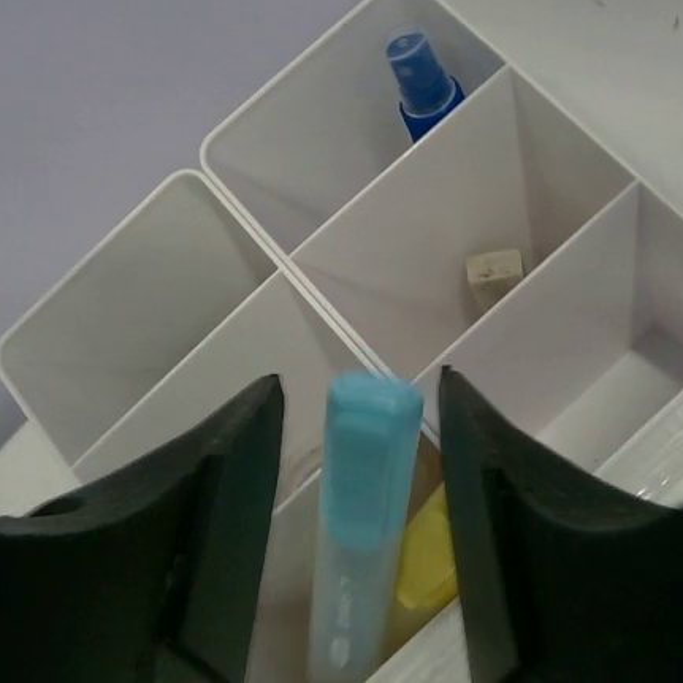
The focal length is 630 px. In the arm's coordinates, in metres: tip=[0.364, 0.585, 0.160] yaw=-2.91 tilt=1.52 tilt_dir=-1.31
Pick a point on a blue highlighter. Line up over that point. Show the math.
Blue highlighter: at (373, 412)
Going straight down, the gripper lands at: (359, 388)
Offset right in the image ~ 0.005 m
Offset up in the image ~ -0.009 m
Image right, in the arm's axes = (cos(yaw), sin(yaw)) = (cos(-2.91), sin(-2.91)) = (-0.973, -0.230)
Image up, in the arm's axes = (-sin(yaw), cos(yaw)) = (0.230, -0.973)
Move = offset right * image right + offset up * image up = 0.005 * (-0.973, -0.230) + (-0.009) * (0.230, -0.973) = (-0.007, 0.008) m
Goal = tip + move = (0.364, 0.585) + (-0.007, 0.008) = (0.357, 0.593) m
Length of the move = sqrt((-0.007)**2 + 0.008**2) = 0.011 m
Lined up before moving (within 0.02 m)? 0.011 < 0.02, so yes
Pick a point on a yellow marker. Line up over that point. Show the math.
Yellow marker: at (427, 579)
Going straight down, the gripper lands at: (359, 388)
Offset right in the image ~ -0.005 m (measured parallel to the ground, though from here the point appears right of the landing spot)
Offset up in the image ~ -0.033 m
Image right, in the arm's axes = (cos(yaw), sin(yaw)) = (cos(-2.91), sin(-2.91)) = (-0.973, -0.230)
Image up, in the arm's axes = (-sin(yaw), cos(yaw)) = (0.230, -0.973)
Move = offset right * image right + offset up * image up = -0.005 * (-0.973, -0.230) + (-0.033) * (0.230, -0.973) = (-0.003, 0.033) m
Goal = tip + move = (0.364, 0.585) + (-0.003, 0.033) = (0.361, 0.618) m
Length of the move = sqrt((-0.003)**2 + 0.033**2) = 0.033 m
Lined up before moving (within 0.02 m)? 0.033 >= 0.02, so no
